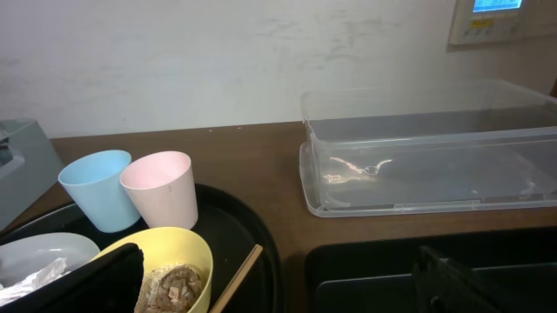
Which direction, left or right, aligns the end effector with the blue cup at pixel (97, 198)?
left
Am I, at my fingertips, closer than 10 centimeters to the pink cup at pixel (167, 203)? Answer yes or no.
no
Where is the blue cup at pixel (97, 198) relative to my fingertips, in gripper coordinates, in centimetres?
left 20.2, down 10.4, forward 19.4
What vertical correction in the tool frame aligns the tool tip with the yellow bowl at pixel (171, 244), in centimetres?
down 12.9
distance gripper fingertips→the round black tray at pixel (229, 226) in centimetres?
25.4
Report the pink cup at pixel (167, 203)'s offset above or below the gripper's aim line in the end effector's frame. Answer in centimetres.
down 10.0
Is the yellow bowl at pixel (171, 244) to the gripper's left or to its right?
left
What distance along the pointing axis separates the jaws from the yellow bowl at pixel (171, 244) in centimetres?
14.8
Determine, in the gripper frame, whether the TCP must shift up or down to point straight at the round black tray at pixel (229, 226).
down
